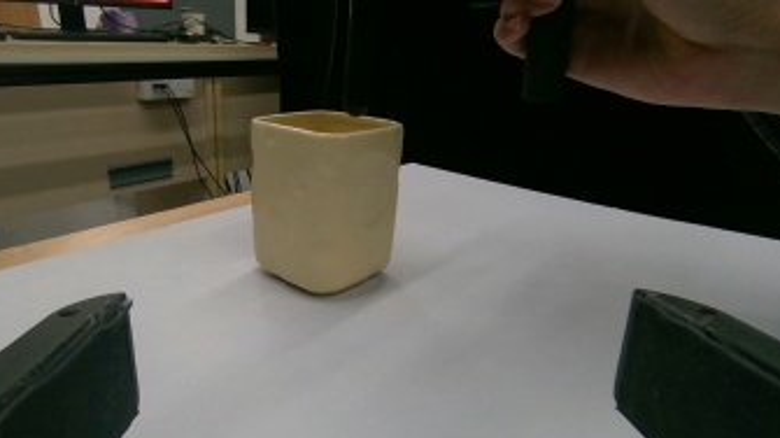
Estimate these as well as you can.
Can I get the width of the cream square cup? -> I'd put it at 99 mm.
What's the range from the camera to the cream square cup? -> Its depth is about 297 mm.
